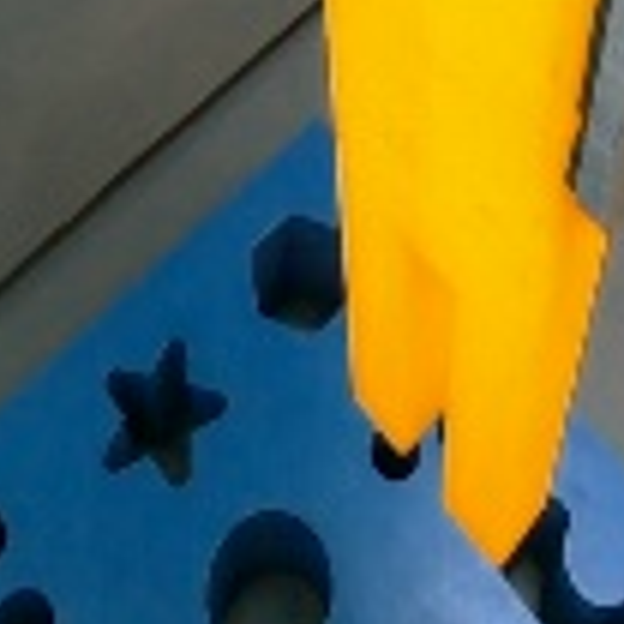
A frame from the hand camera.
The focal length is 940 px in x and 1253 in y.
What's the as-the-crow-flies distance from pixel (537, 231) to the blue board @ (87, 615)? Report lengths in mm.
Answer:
232 mm
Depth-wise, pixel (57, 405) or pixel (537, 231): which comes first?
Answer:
pixel (537, 231)
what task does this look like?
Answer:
It looks like a shape-insertion task, fitting a piece into a matching hole in a board.
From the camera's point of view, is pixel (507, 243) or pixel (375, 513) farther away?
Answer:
pixel (375, 513)
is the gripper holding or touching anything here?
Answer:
I can't tell for sure, since the yellow angular part in view could be a held piece or part of the gripper itself.
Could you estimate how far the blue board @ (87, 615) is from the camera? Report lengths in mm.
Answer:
330 mm
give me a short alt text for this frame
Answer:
Yellow angular part above a blue board with shaped holes
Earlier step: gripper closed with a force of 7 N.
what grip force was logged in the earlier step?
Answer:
7 N
